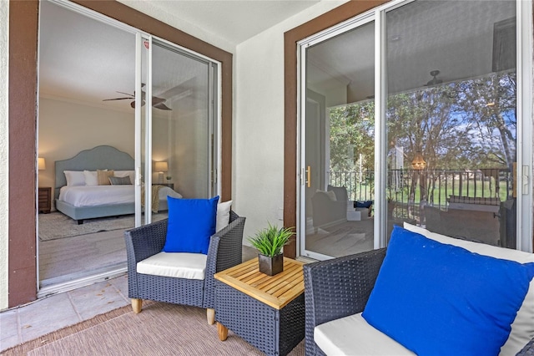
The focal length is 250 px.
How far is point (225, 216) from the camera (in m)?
2.27
